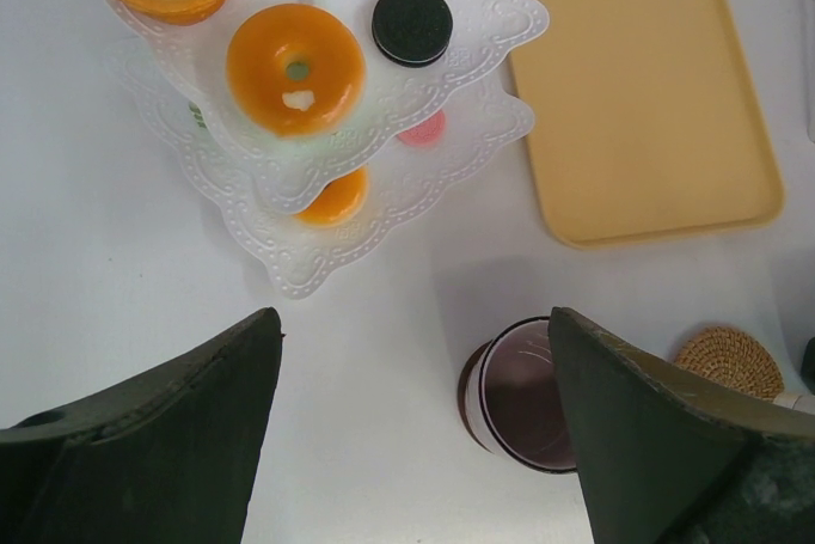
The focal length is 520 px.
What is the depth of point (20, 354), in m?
0.356
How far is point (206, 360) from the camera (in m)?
0.103
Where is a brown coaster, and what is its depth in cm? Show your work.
Location: (722, 355)
Edges: (691, 340), (782, 379)
Apparent size = √((782 − 691)² + (379 − 340)²) = 99 px
Real size ≈ 8.2 cm
Distance = focal length × real size ÷ apparent size = 520 × 8.2 ÷ 99 = 43.1 cm
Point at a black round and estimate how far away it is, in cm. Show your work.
Location: (412, 18)
Edges: (373, 13), (449, 38)
Apparent size = √((449 − 373)² + (38 − 13)²) = 80 px
Real size ≈ 4.4 cm
Distance = focal length × real size ÷ apparent size = 520 × 4.4 ÷ 80 = 28.6 cm
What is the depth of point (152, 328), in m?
0.369
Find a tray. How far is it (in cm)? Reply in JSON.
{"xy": [655, 166], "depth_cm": 44.3}
